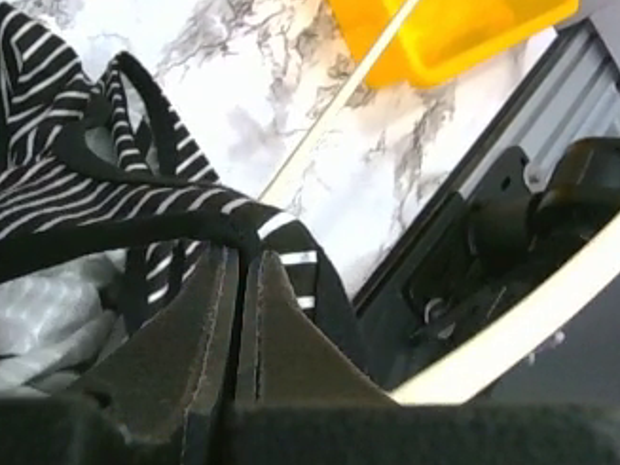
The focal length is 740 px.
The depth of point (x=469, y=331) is 56.6 centimeters.
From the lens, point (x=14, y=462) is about 3.5 centimeters away.
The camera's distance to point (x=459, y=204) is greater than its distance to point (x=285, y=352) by 50.8 centimeters.
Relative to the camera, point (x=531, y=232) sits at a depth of 53.2 centimeters.
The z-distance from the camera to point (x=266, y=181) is 48.7 centimeters.
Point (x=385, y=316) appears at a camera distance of 53.4 centimeters.
